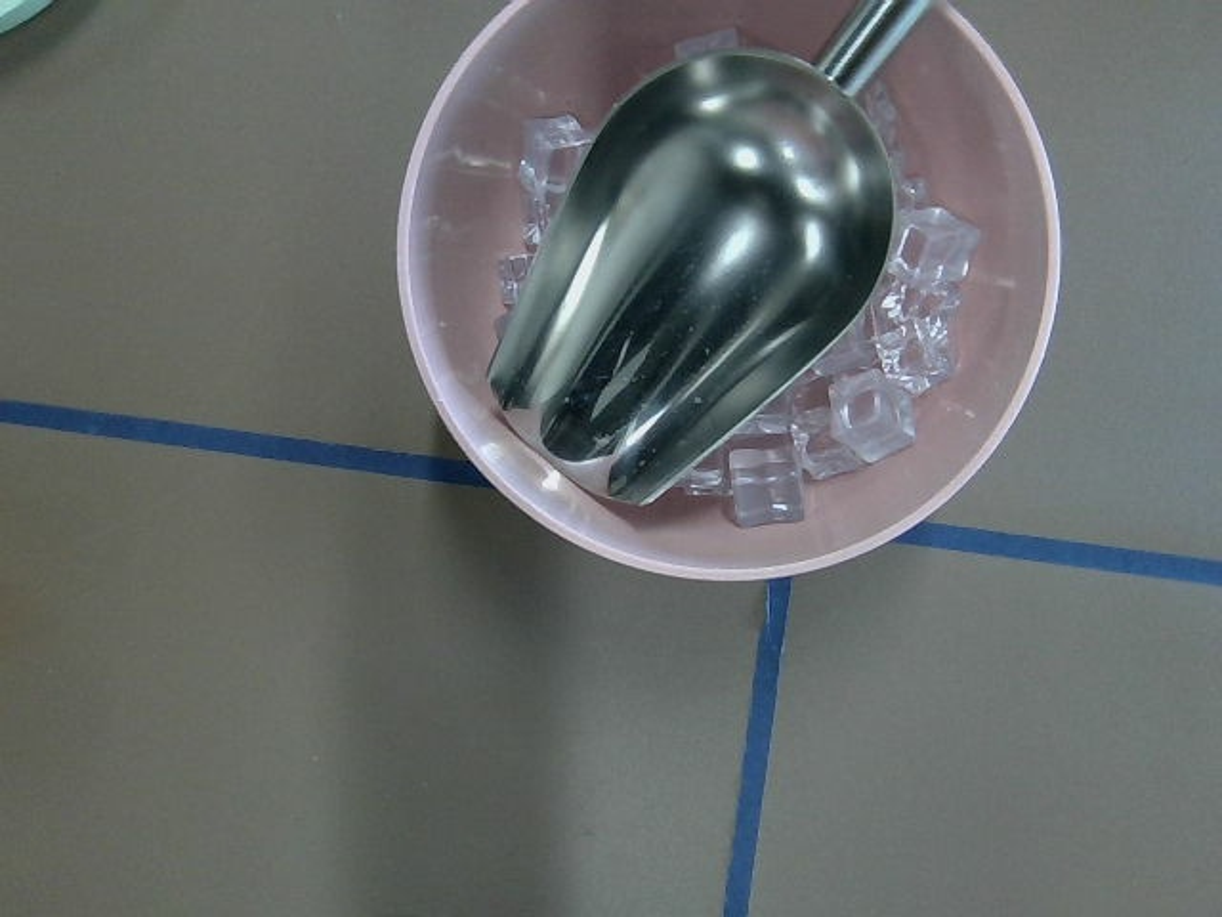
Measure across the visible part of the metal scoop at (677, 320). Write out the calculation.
Physical span ≈ 15.1 cm
Edges: (589, 490), (811, 67)
Span in pixels = √((811 − 589)² + (490 − 67)²) = 478 px
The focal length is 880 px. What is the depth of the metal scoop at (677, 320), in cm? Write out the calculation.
Distance from the camera = focal length × physical span ÷ span in pixels = 880 × 15.1 ÷ 478 = 27.8 cm
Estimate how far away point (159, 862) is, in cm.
36.7
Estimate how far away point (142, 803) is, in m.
0.368
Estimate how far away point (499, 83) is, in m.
0.290
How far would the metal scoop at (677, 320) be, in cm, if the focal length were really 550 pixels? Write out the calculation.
Distance from the camera = focal length × physical span ÷ span in pixels = 550 × 15.1 ÷ 478 = 17.4 cm
